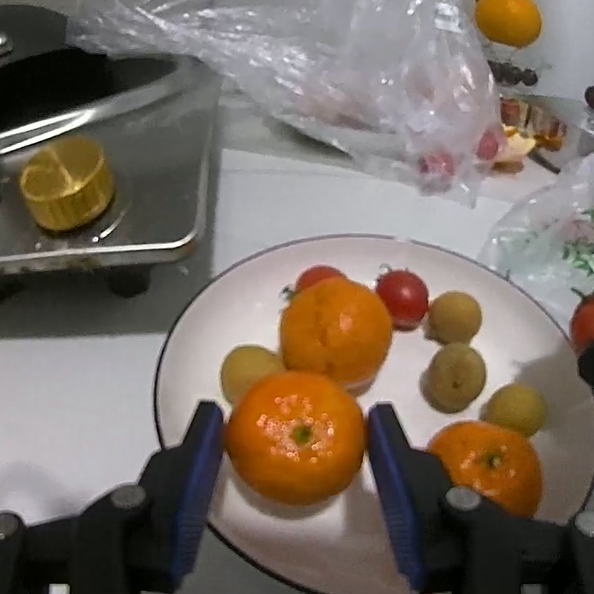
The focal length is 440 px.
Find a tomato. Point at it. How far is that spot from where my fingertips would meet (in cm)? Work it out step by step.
Where the fingertips would meet: pixel (291, 420), depth ≈ 13.1 cm
Tomato: pixel (402, 292), depth ≈ 19.8 cm
Forward = object depth − fingertip depth = 19.8 − 13.1 = 6.7 cm
Right of the fingertips ≈ 5.2 cm
Down from the fingertips ≈ -4.1 cm
Total distance = √(forward² + right² + down²) = √(6.7² + 5.2² + (-4.1)²) = 9.4 cm
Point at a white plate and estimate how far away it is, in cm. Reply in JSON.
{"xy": [331, 551], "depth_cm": 12.5}
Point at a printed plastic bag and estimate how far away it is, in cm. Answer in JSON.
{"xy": [367, 57], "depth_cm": 29.9}
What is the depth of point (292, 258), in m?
0.213
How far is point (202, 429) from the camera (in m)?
0.104
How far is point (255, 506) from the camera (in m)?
0.132
